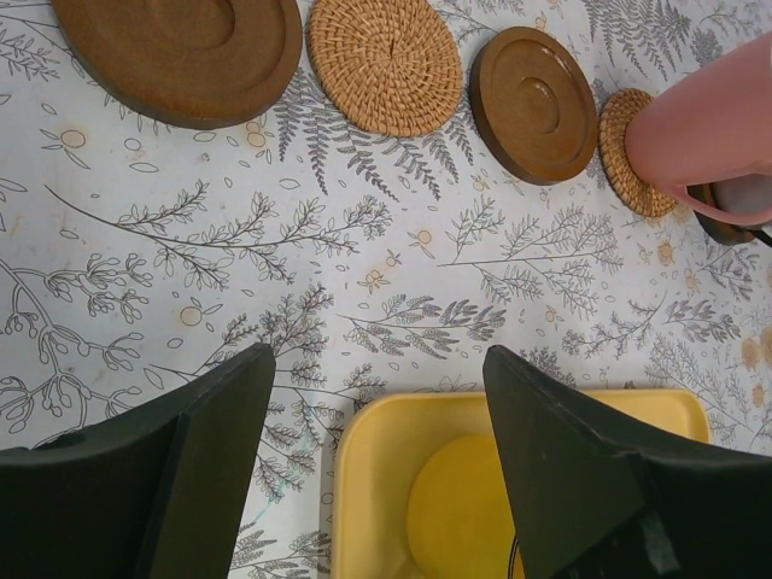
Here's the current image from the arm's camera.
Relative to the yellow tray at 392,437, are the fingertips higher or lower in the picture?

Higher

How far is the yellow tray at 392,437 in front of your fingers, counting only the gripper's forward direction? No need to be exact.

Approx. 0.02 m

